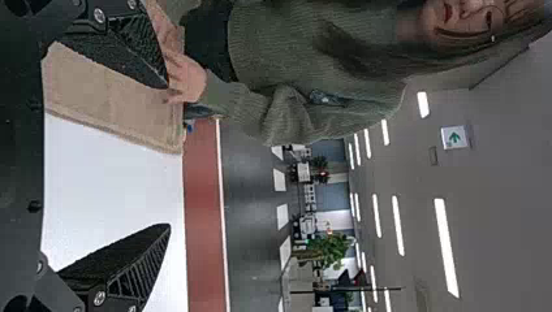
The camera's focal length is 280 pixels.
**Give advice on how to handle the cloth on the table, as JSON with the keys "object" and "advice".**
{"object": "cloth", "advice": "Wait until the person's hand is clear, then pinch an edge or corner gently and lift slowly so it doesn't bunch up."}

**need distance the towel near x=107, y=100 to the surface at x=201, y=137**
about 2.54m

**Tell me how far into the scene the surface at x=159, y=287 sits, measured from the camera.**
about 0.51m

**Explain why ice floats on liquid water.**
Ice floats because it is less dense than liquid water.

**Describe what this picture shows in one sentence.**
A sideways view past black gripper fingers shows a person in a dark green sweater with a hand on a tan cloth at a white table, in a large room with ceiling lights and plants.

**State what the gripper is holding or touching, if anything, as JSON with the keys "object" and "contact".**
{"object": "tan cloth", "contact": "one finger appears to be touching it; the fingers are open, so it is not gripped"}

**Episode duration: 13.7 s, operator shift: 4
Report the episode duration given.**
13.7 s

